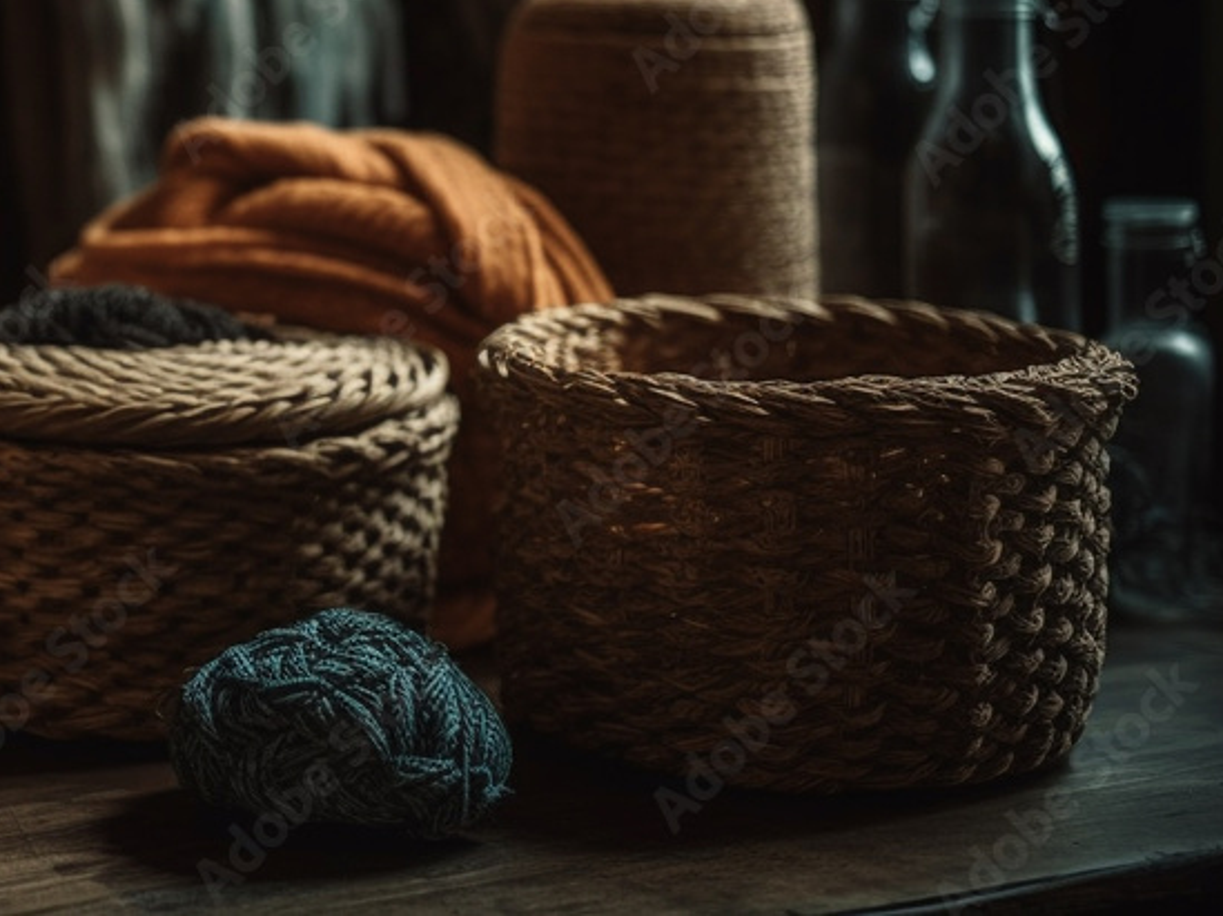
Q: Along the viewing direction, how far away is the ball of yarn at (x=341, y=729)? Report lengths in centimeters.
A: 116.4 cm.
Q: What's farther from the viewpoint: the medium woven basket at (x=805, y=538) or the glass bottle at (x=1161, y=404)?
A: The glass bottle.
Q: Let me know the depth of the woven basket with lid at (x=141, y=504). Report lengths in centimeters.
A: 126.1 cm.
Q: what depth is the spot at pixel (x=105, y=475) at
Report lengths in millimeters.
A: 1257 mm.
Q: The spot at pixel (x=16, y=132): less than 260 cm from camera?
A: Yep.
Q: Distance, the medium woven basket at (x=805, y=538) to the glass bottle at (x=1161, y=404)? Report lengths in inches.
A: 14.4 in.
